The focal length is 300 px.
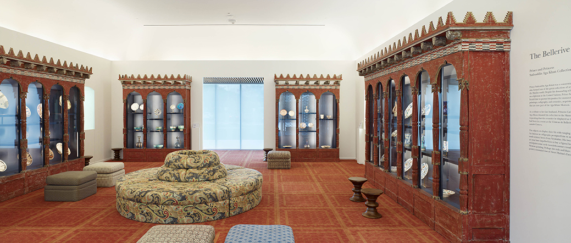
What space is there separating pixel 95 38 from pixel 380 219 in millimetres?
10206

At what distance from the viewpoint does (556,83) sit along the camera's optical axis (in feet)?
10.3

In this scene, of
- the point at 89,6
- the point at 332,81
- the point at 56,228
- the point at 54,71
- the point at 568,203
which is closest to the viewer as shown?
the point at 568,203

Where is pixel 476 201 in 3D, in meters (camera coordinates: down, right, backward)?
(0.99, 2.36, -3.76)

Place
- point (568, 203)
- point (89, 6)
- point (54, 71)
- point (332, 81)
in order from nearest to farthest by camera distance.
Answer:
point (568, 203), point (54, 71), point (89, 6), point (332, 81)

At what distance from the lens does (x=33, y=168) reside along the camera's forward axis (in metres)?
6.59

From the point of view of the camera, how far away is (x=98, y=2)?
8.37 meters

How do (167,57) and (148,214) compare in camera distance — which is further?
(167,57)

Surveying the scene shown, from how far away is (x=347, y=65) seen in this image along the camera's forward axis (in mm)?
11242

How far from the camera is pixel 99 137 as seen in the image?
10602 mm

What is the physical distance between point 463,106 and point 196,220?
4.10 metres

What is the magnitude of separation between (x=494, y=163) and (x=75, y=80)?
885 centimetres

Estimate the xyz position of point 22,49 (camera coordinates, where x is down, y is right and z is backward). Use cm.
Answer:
(-175, -642, -742)

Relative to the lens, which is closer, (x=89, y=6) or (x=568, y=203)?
(x=568, y=203)

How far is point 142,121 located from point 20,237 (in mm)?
7053

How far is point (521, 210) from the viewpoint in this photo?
3607mm

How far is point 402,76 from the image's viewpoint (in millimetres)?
5562

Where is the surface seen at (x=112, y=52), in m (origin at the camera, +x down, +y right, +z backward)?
(-2.52, -6.31, -11.09)

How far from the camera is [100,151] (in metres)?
10.7

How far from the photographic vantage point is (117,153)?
10.9 m

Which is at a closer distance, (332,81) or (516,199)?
(516,199)

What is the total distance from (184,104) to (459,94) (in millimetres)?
9001

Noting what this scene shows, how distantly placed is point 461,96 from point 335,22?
7.19m
